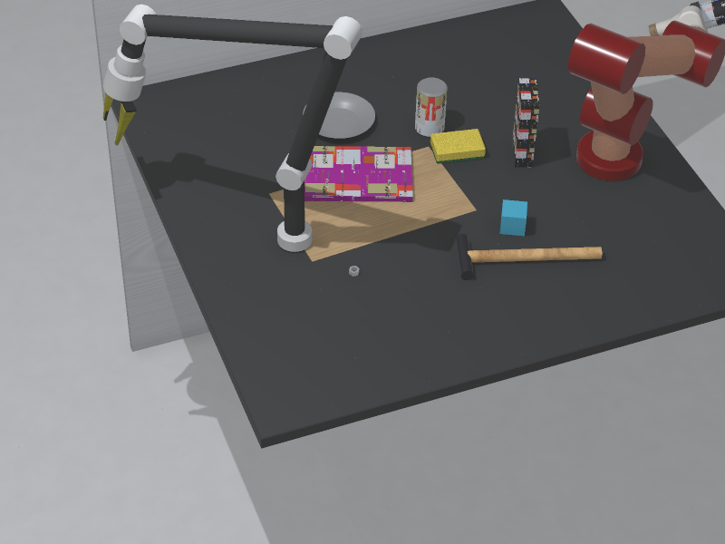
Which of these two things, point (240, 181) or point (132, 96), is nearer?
point (132, 96)

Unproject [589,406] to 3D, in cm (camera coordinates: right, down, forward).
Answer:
(58.4, 34.6, 438.1)

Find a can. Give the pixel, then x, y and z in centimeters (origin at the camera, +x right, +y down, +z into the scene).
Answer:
(430, 106), at (15.0, -36.2, 372.4)

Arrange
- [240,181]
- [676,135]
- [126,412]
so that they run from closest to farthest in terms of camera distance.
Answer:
[240,181] → [126,412] → [676,135]

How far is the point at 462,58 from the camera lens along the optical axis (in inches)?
157.29

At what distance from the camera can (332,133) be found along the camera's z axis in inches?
148.95

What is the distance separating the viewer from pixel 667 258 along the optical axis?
11.580 feet

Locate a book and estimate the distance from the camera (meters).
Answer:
(360, 174), 3.673 meters

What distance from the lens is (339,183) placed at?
11.979 feet

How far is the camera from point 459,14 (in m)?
4.108

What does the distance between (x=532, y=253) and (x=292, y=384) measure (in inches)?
23.44

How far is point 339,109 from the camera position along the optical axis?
3847mm

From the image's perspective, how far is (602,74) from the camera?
3405mm

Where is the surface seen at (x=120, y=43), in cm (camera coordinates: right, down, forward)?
(-54.0, -50.8, 379.5)

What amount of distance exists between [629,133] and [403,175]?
0.488m

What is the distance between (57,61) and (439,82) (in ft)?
6.527

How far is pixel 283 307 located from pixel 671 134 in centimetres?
212.1

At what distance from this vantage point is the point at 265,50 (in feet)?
12.995

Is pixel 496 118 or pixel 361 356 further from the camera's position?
pixel 496 118
